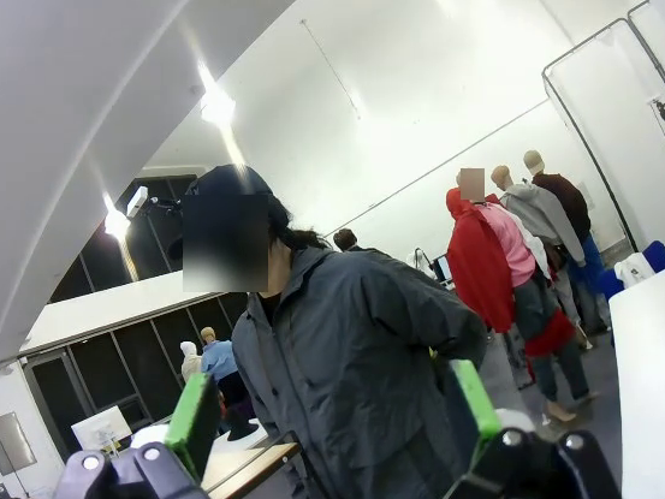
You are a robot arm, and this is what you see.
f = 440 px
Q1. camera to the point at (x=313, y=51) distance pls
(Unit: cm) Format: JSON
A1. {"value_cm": 597.1}

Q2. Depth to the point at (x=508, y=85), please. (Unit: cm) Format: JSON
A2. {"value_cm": 485.6}

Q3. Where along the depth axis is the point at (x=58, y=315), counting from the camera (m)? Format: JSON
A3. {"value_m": 5.354}

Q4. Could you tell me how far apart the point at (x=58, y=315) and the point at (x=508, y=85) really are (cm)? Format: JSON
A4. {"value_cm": 688.5}

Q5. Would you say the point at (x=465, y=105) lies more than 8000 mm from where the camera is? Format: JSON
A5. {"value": false}

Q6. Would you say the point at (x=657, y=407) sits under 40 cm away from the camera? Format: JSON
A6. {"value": false}

